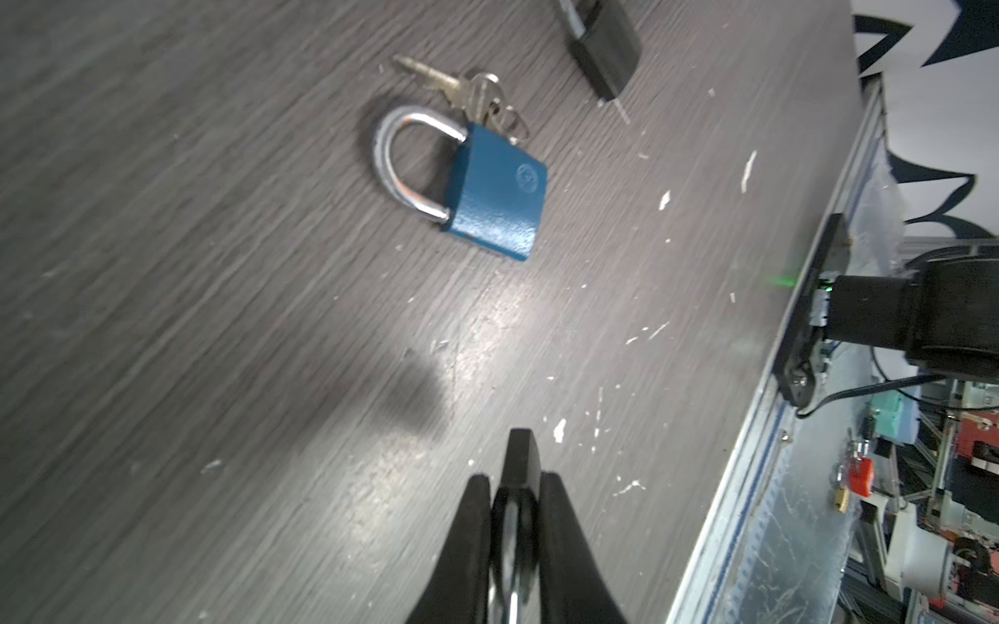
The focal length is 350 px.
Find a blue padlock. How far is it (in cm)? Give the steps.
Pixel: (497, 183)
Edge pixels: (374, 143), (541, 209)
Size in pixels = √((541 - 374)² + (209 - 143)²) = 180 px
Actual size ≈ 6.1 cm
Depth = focal length × actual size / size in pixels = 350 × 6.1 / 180 = 11.9 cm
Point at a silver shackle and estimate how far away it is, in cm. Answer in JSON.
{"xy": [404, 115], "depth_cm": 10.9}
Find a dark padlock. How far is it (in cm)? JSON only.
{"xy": [605, 46], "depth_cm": 15.2}
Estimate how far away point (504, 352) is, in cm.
14.9
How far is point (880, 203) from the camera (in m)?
0.487
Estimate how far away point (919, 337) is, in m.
0.287
